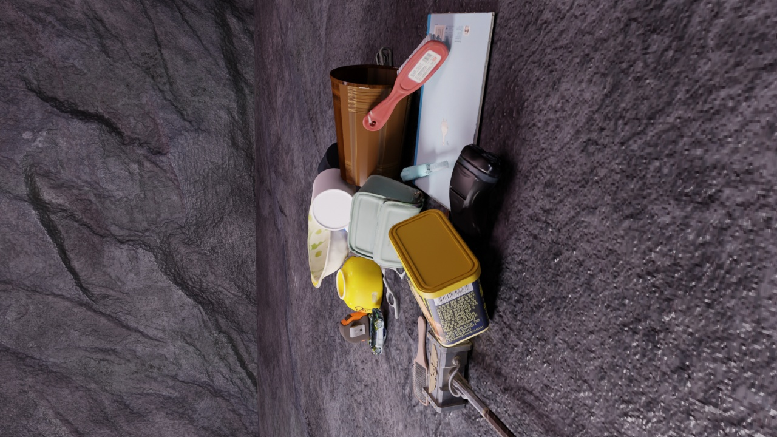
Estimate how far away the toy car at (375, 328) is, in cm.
102.3
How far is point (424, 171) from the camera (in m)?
0.797
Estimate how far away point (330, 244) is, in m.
1.075
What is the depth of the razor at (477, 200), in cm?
65.7
